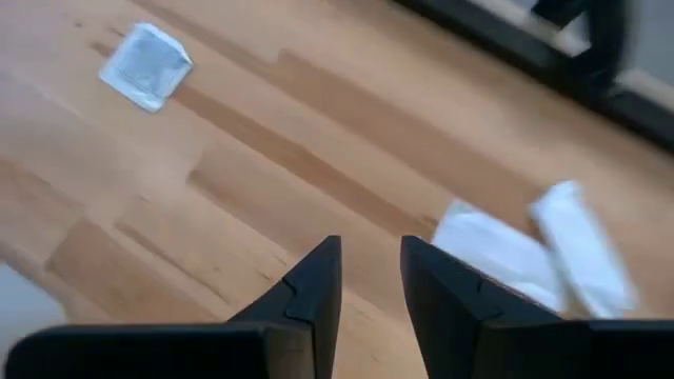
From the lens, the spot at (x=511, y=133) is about 9.2 in away.
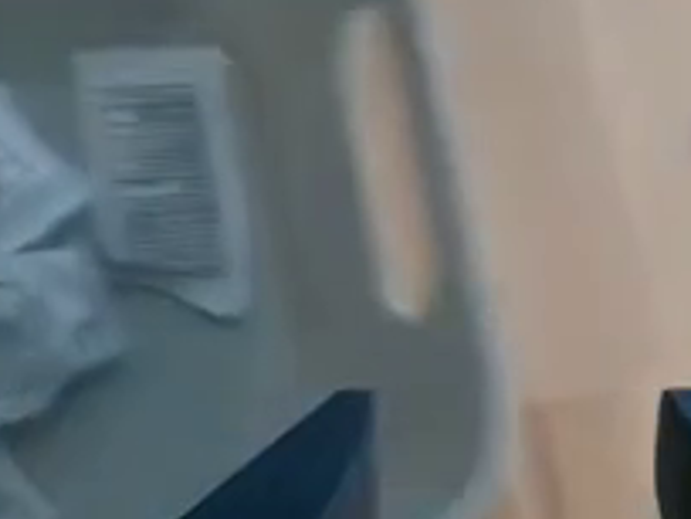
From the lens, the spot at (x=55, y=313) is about 8.2 in away.
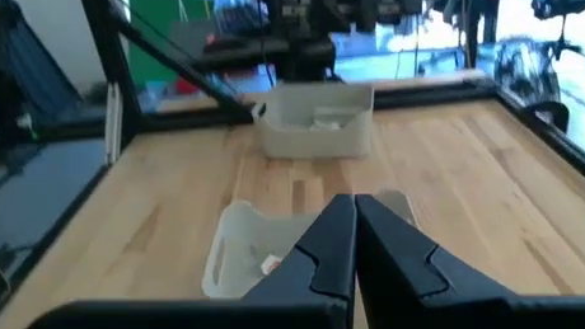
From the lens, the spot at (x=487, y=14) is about 110.6 in away.
